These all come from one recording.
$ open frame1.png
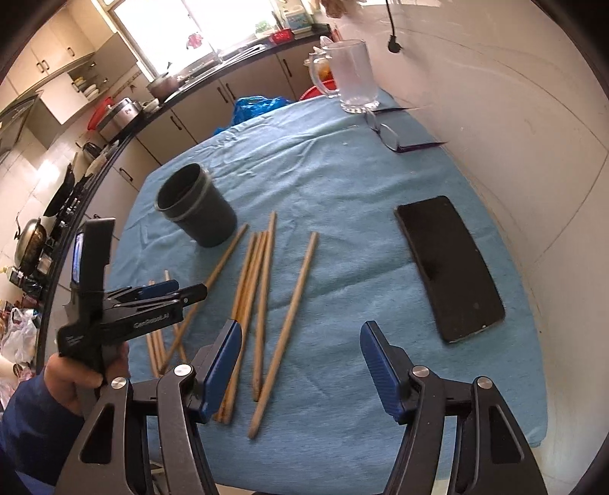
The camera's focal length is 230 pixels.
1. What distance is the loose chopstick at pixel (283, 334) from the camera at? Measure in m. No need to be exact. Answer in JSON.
{"answer_m": 0.23}
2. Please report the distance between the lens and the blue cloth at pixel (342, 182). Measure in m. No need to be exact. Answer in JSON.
{"answer_m": 0.31}
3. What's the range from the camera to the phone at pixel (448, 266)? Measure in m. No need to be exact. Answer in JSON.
{"answer_m": 0.20}
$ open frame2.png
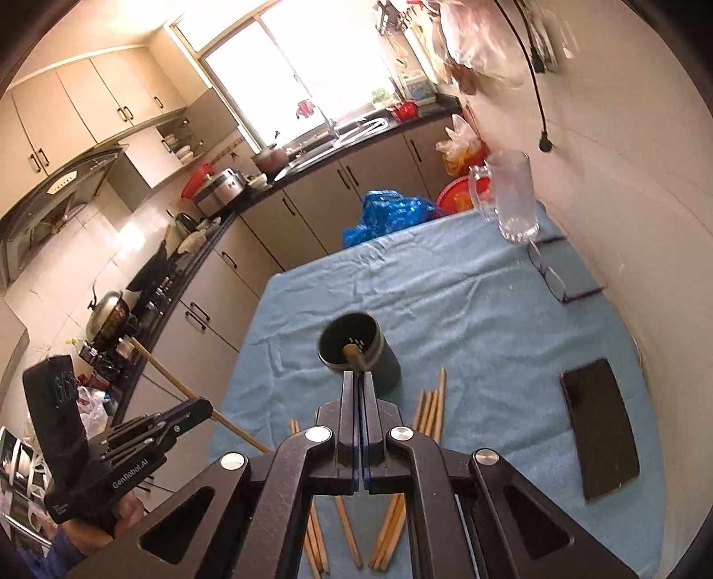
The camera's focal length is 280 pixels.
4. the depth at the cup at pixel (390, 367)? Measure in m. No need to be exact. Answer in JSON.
{"answer_m": 0.34}
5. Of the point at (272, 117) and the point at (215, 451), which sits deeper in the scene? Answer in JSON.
{"answer": "point at (272, 117)"}
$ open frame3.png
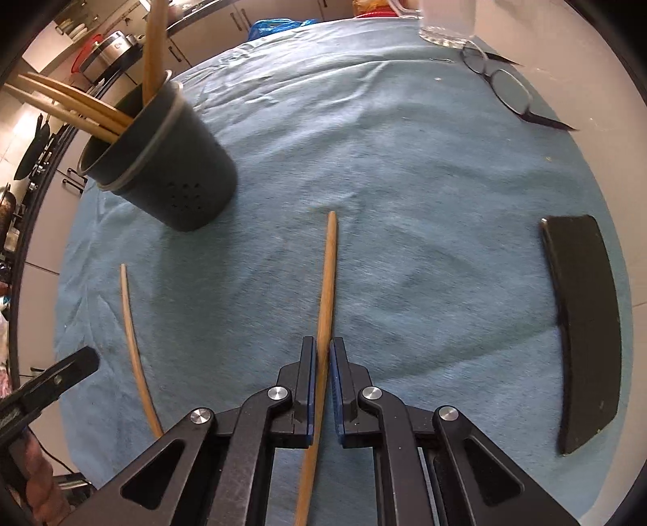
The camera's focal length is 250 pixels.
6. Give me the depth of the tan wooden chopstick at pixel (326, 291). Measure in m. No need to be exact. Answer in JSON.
{"answer_m": 0.13}
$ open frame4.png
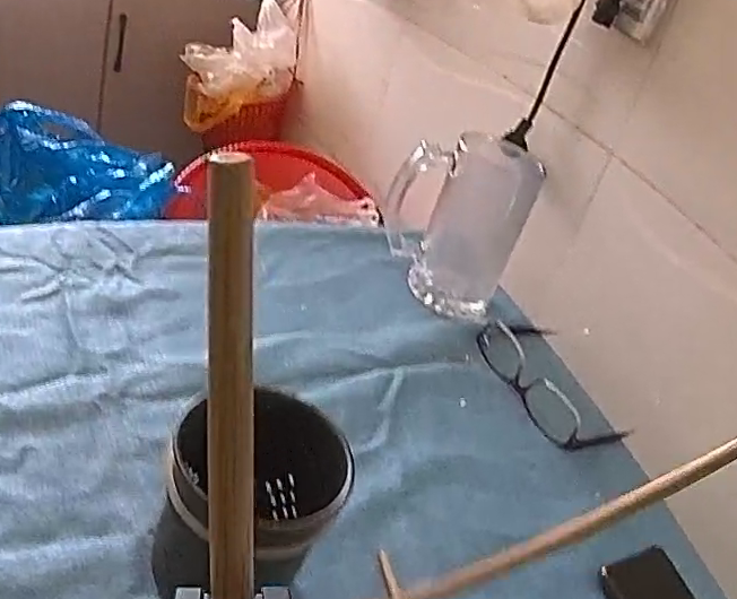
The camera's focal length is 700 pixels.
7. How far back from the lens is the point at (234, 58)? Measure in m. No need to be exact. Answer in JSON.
{"answer_m": 1.23}
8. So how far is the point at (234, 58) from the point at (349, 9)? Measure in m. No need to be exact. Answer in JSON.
{"answer_m": 0.23}
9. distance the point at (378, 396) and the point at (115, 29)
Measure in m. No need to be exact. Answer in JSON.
{"answer_m": 1.14}
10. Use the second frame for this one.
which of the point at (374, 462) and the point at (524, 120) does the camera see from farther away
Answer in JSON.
{"answer": "point at (524, 120)"}
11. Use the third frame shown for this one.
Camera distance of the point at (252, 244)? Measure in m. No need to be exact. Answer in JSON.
{"answer_m": 0.16}
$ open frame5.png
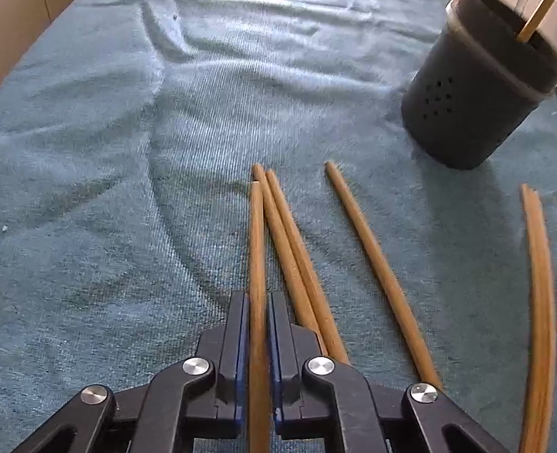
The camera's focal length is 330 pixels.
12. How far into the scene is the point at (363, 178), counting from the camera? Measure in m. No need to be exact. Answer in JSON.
{"answer_m": 0.18}
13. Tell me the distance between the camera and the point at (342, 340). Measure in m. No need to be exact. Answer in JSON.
{"answer_m": 0.14}
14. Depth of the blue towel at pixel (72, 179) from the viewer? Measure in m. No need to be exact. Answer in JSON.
{"answer_m": 0.14}
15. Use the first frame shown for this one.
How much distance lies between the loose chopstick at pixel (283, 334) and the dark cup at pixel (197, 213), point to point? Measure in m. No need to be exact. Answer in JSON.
{"answer_m": 0.18}
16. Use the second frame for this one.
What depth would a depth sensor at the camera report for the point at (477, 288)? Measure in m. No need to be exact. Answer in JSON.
{"answer_m": 0.40}
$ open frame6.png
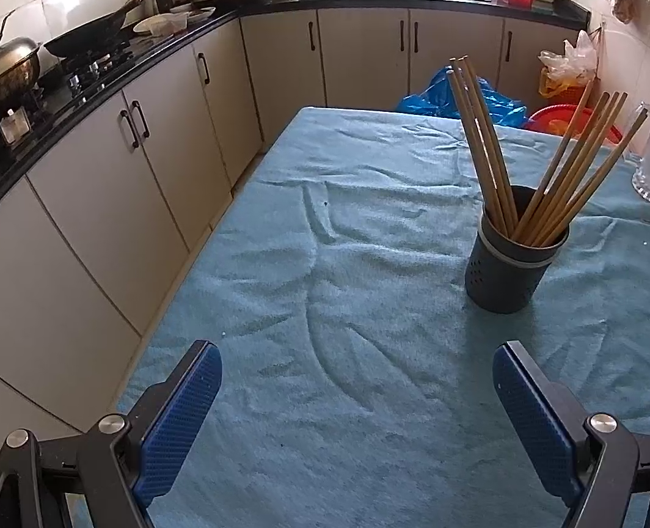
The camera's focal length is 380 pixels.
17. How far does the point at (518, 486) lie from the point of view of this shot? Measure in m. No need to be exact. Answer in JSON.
{"answer_m": 0.23}
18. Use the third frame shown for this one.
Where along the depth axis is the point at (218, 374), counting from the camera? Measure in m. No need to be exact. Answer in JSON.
{"answer_m": 0.14}
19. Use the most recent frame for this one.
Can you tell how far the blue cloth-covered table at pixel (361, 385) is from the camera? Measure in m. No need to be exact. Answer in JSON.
{"answer_m": 0.31}
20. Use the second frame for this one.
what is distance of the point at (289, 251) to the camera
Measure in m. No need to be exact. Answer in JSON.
{"answer_m": 1.77}
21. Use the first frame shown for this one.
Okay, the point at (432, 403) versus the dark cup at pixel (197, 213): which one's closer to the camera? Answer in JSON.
{"answer": "point at (432, 403)"}
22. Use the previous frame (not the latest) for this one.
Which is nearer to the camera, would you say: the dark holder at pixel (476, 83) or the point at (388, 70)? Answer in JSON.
{"answer": "dark holder at pixel (476, 83)"}
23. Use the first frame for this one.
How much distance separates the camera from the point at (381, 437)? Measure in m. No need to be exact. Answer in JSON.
{"answer_m": 0.15}
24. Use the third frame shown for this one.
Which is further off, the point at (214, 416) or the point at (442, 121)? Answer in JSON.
{"answer": "point at (442, 121)"}
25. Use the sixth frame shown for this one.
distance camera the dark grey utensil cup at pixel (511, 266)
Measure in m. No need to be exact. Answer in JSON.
{"answer_m": 0.28}
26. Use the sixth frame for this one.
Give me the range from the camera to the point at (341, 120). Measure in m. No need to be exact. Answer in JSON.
{"answer_m": 0.61}
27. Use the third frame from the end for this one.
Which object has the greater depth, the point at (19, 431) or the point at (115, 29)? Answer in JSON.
{"answer": "point at (115, 29)"}
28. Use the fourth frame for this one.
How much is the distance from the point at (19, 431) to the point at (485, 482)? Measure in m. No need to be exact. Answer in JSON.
{"answer_m": 0.31}
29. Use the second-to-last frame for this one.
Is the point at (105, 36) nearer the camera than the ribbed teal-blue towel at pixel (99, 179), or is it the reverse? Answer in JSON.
{"answer": "ribbed teal-blue towel at pixel (99, 179)"}
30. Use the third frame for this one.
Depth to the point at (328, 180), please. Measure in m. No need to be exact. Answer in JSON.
{"answer_m": 0.16}
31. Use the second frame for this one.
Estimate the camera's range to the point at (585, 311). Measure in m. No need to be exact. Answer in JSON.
{"answer_m": 0.28}
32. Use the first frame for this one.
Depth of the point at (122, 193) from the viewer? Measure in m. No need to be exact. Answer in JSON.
{"answer_m": 1.05}
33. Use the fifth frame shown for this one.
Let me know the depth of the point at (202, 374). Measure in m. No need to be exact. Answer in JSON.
{"answer_m": 0.07}
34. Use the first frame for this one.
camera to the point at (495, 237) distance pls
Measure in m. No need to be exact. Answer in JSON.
{"answer_m": 0.20}
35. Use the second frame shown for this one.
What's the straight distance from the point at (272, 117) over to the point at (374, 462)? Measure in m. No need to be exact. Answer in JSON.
{"answer_m": 2.20}
